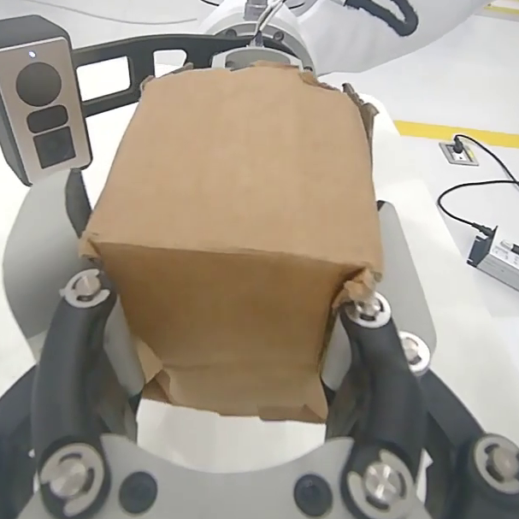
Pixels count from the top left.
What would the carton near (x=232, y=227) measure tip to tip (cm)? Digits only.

11.4

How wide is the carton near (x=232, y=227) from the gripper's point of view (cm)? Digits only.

6.8

